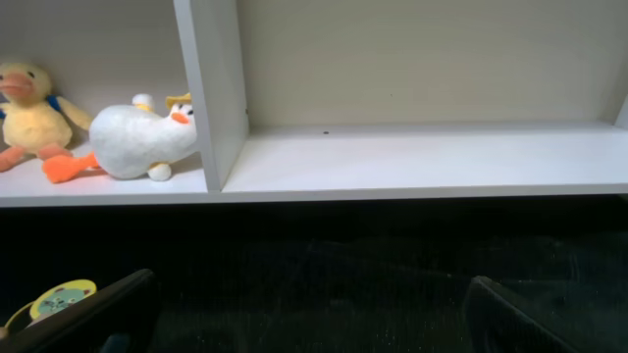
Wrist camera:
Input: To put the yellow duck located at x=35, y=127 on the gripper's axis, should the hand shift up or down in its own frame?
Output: down
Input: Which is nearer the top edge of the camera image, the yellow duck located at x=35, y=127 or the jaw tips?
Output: the yellow duck located at x=35, y=127
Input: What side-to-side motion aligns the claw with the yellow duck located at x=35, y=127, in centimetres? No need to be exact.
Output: left: 34 cm
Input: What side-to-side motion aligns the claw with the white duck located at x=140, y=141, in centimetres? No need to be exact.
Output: left: 18 cm
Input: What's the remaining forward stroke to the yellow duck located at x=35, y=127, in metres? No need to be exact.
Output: approx. 0.28 m
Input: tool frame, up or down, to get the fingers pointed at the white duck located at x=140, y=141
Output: down
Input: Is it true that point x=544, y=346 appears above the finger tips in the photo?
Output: no
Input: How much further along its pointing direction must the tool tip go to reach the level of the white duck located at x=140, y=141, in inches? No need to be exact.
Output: approx. 9 in
